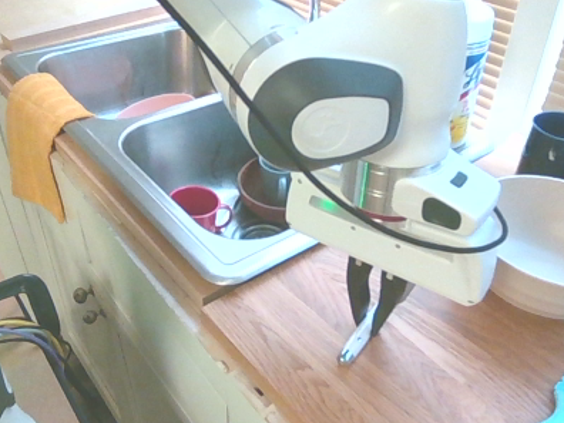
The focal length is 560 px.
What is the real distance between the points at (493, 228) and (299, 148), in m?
0.187
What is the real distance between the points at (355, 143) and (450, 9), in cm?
10.9
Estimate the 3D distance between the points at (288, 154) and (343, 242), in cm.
17.7
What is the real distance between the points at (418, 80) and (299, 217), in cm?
20.4
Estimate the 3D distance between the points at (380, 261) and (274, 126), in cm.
20.3
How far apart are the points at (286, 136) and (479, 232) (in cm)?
18.3
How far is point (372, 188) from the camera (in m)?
0.447
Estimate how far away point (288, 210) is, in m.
0.559
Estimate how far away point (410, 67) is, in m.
0.384
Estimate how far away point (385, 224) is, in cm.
49.2
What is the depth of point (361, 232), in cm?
51.1
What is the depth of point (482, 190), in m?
0.442
